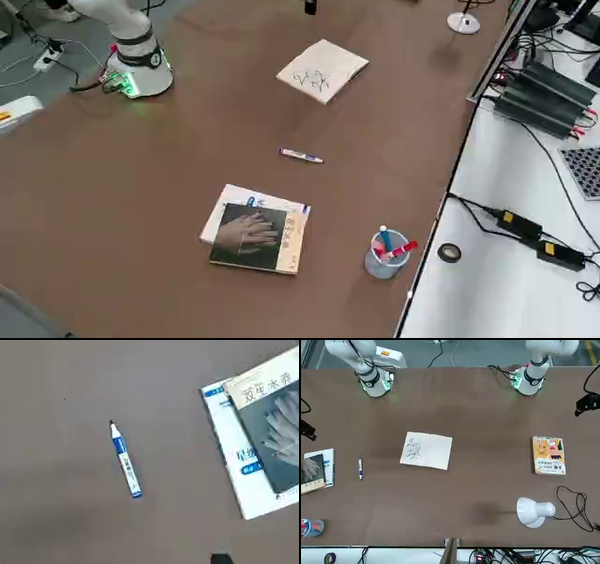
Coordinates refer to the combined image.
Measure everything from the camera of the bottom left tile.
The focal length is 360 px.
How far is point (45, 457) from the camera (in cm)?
60.6
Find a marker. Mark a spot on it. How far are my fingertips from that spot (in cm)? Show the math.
Where the fingertips would meet: pixel (108, 556), depth ≈ 15.6 cm
Marker: pixel (127, 459), depth ≈ 59.8 cm
Forward = object depth - fingertip depth = 59.8 - 15.6 = 44.2 cm
Right of the fingertips ≈ 0.7 cm
Down from the fingertips ≈ -0.7 cm
Straight-line distance = √(forward² + right² + down²) = √(44.2² + 0.7² + (-0.7)²) = 44.2 cm
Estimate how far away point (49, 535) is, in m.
0.610
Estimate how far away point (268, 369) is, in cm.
59.0
